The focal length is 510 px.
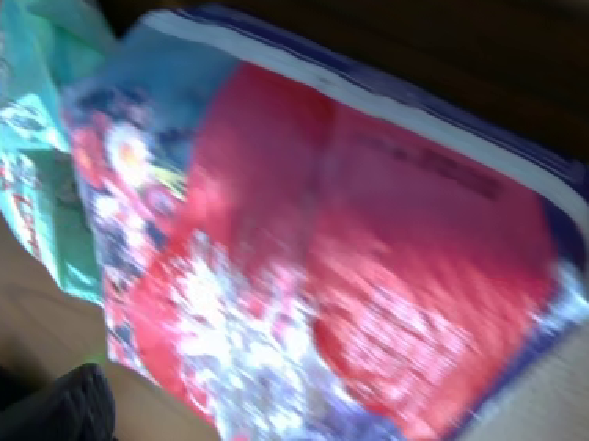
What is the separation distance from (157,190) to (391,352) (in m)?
0.061

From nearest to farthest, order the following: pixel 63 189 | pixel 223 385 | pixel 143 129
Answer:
1. pixel 143 129
2. pixel 223 385
3. pixel 63 189

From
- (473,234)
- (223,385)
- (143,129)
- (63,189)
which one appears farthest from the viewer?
(63,189)

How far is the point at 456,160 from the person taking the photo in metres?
0.095

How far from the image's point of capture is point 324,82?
10.6cm

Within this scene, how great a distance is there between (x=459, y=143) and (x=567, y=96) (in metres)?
0.036

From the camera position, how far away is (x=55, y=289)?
1.118ft

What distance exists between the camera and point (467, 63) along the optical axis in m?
0.119

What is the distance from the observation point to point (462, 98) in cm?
12.4

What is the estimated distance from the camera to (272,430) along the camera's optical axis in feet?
0.448

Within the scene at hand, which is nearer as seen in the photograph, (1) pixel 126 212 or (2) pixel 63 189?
(1) pixel 126 212

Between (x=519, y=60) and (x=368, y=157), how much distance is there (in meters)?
0.047

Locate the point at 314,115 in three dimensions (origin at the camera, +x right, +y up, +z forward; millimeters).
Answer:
(4, 21, 102)

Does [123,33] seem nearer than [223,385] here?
No

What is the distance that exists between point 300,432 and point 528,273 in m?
0.075

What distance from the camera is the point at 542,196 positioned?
0.091 m

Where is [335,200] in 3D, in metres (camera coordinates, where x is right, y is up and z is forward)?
(0.008, 0.004, 0.097)

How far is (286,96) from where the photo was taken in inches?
4.12

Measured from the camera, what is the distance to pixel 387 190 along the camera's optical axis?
9.5 cm

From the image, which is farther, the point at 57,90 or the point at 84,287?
the point at 84,287

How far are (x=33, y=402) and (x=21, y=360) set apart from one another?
1.509 ft

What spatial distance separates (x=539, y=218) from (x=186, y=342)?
9.5cm

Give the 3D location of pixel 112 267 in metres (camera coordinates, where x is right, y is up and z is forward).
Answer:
(-0.049, -0.013, 0.146)
